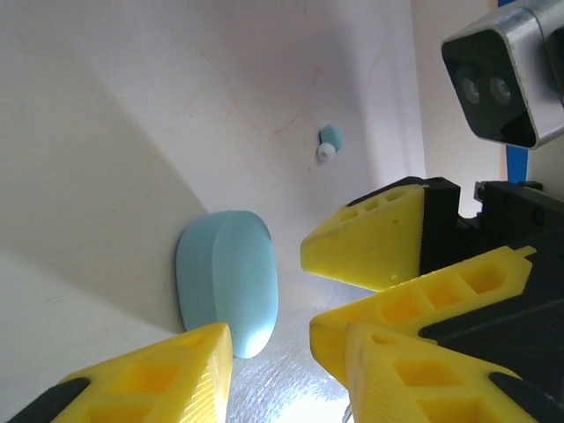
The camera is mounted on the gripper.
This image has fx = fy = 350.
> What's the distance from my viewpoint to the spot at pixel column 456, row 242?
16.1 centimetres
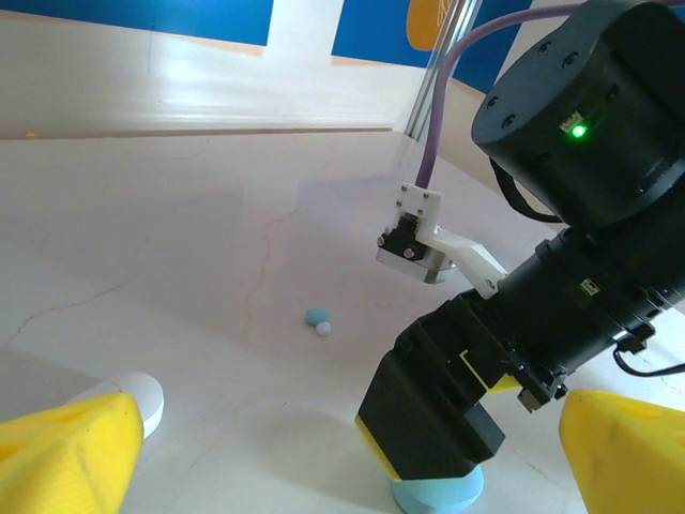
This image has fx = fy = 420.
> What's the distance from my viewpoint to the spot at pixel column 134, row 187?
47.1 centimetres
